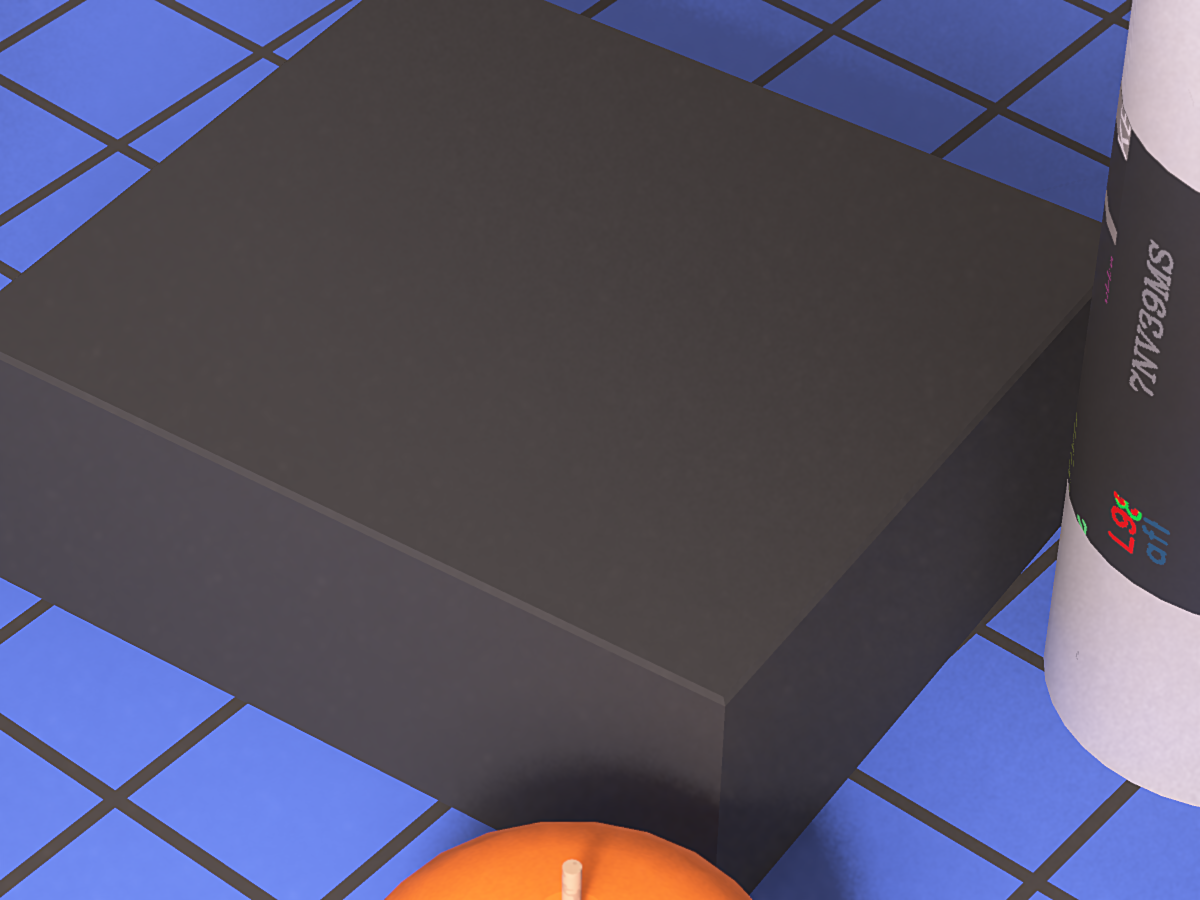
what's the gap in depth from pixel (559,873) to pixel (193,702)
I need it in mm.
around 110 mm
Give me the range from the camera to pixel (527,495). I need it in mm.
around 563 mm
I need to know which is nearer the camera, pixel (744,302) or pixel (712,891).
pixel (712,891)
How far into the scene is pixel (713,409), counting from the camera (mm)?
around 578 mm
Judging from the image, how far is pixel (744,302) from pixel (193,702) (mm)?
around 109 mm
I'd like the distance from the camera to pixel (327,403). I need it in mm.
around 577 mm
